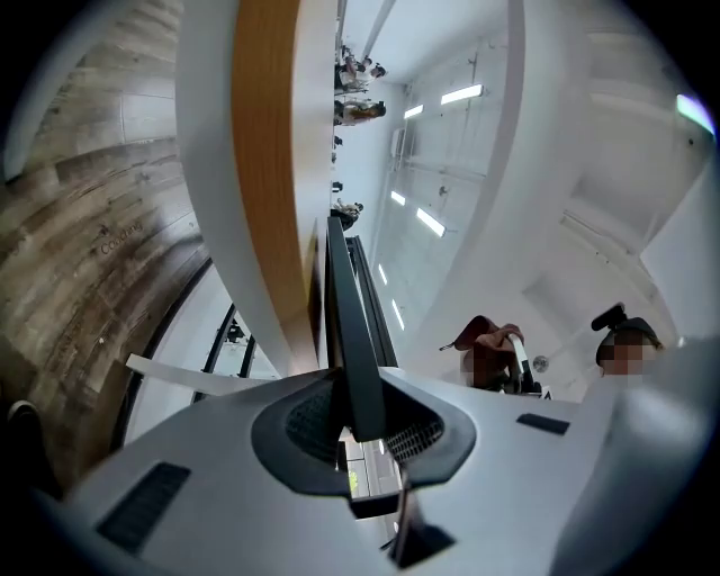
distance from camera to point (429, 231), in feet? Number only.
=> 14.7
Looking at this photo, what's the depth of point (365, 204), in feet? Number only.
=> 20.3
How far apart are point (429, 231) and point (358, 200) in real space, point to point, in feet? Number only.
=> 10.0
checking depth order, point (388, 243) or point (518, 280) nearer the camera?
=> point (518, 280)
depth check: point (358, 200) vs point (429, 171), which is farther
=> point (358, 200)
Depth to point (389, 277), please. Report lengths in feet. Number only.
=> 22.5
